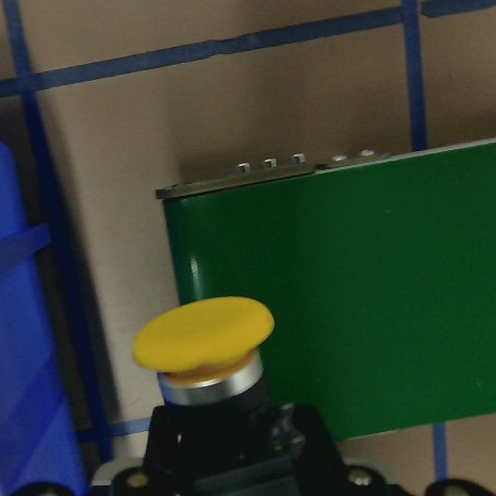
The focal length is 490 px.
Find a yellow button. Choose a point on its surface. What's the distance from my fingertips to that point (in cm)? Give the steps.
Where the fingertips would meet: at (242, 434), depth ≈ 16.0 cm
Yellow button: at (209, 334), depth ≈ 14.0 cm
Ahead = object depth - fingertip depth = 14.0 - 16.0 = -2.0 cm
Right of the fingertips ≈ -1.1 cm
Down from the fingertips ≈ -3.6 cm
Total distance = sqrt(ahead^2 + right^2 + down^2) = sqrt((-2.0)^2 + (-1.1)^2 + (-3.6)^2) = 4.3 cm
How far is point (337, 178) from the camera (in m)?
0.252
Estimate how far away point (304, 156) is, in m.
0.315
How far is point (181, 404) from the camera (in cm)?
13.9
